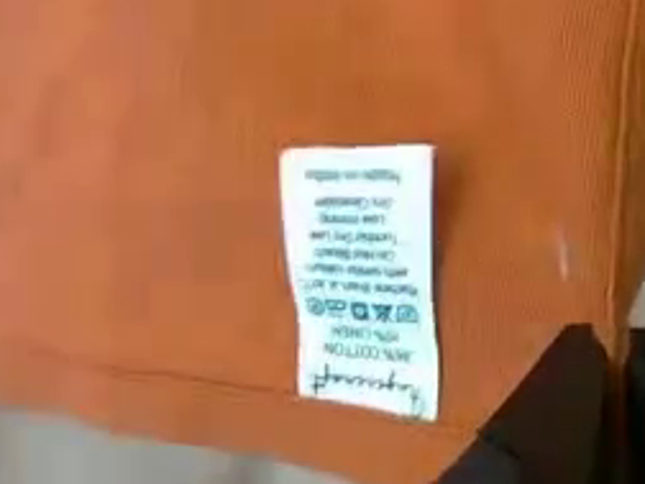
- Find the distance between the white care label at [359, 280] and the camera. Use inches.
- 8.9 inches
- The point at [157, 475] is less than 17 inches from camera, true?
- yes
- Checking: how far is the point at [272, 142] from my camera right now in inches?
- 8.9 inches
- Is the separation between the point at [592, 400] and the camera under 4.2 inches?
- yes
- Given 4 inches, is the point at [254, 180] nearer the camera than that?
- no
- Work out how far the point at [359, 285] is from the camera's viewpoint. Use inches.
- 8.9 inches
